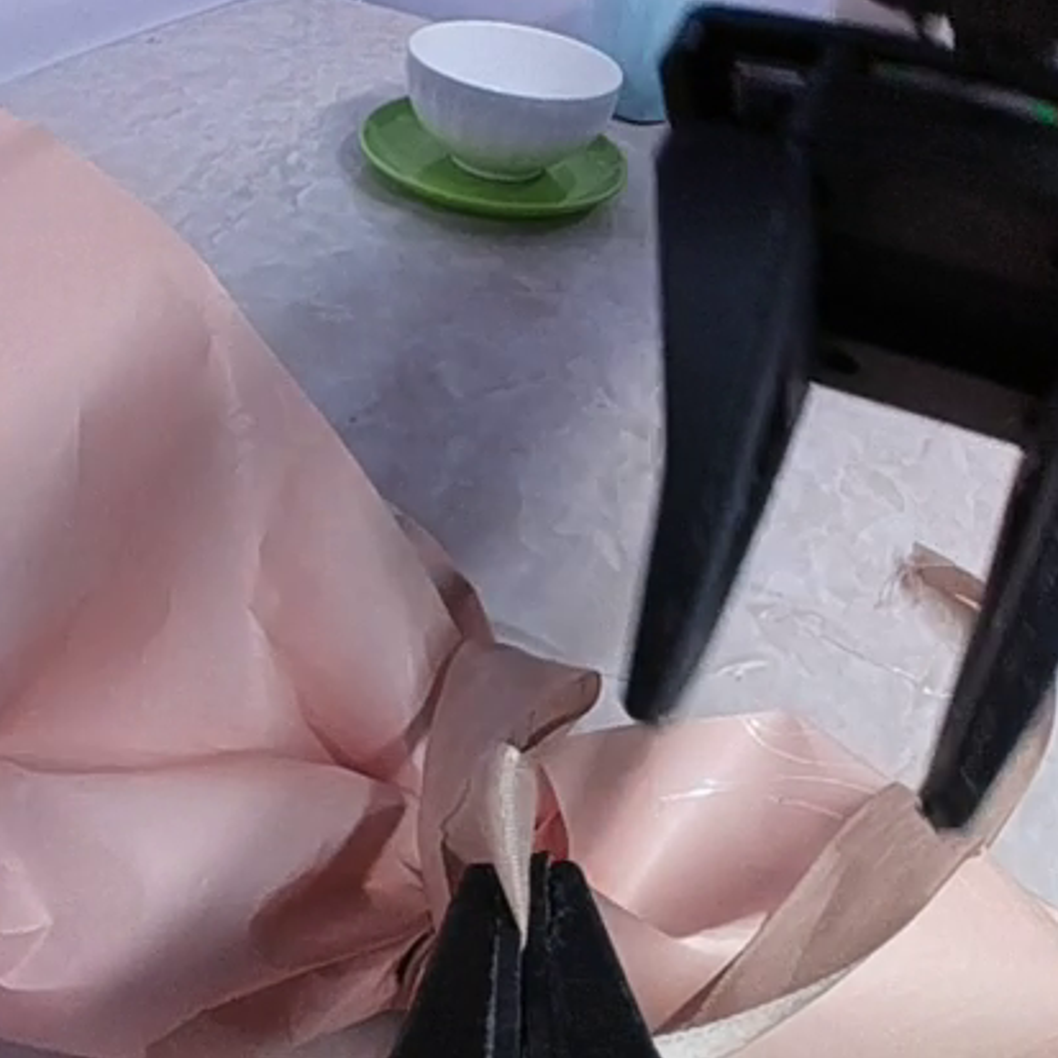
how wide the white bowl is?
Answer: Roughly 10.4 cm
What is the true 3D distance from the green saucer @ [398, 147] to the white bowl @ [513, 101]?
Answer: Roughly 8.8 cm
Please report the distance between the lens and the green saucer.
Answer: Roughly 47.5 cm
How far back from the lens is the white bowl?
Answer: Roughly 41.3 cm
